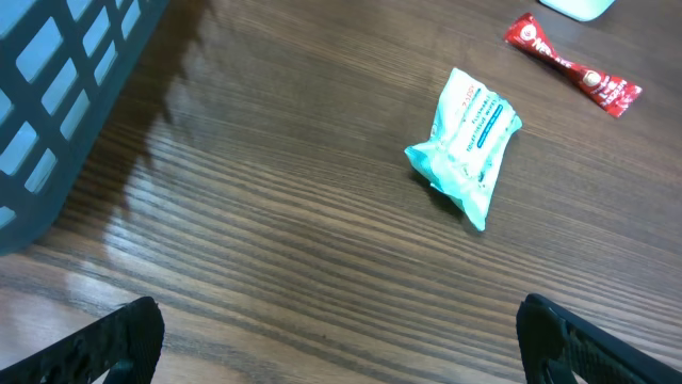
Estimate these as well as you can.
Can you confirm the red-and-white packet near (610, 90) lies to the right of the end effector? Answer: Yep
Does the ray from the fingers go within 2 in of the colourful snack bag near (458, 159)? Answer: Nope
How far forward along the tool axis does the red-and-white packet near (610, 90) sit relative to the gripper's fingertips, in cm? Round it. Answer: Approx. 32 cm
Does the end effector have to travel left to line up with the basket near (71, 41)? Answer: Yep
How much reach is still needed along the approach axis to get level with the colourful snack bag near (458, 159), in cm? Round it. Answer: Approx. 17 cm
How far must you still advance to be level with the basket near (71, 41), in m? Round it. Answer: Approx. 0.10 m
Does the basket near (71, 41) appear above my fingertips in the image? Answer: Yep
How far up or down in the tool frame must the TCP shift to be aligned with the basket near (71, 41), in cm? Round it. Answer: 7 cm up
